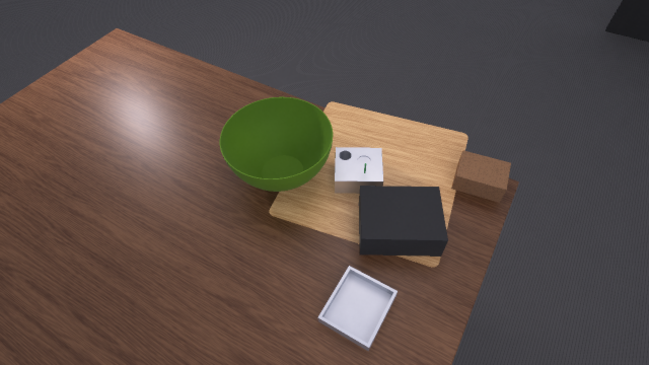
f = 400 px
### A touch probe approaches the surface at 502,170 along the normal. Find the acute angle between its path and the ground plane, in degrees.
90

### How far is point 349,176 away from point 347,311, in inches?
12.0

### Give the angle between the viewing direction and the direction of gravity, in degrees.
37

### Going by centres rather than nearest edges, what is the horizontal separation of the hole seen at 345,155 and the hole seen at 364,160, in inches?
1.9

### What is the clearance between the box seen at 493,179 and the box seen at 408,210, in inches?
2.6

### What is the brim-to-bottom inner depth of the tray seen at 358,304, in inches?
0.7

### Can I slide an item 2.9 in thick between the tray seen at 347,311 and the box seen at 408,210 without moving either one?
No

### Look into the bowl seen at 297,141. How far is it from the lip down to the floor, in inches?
5.1

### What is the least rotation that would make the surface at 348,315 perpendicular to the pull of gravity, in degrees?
0

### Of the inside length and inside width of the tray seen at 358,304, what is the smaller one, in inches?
3.9

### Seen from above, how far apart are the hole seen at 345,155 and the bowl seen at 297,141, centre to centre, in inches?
6.2

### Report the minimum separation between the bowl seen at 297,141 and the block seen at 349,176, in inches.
1.2

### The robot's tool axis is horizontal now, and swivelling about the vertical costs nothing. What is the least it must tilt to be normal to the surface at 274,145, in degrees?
44

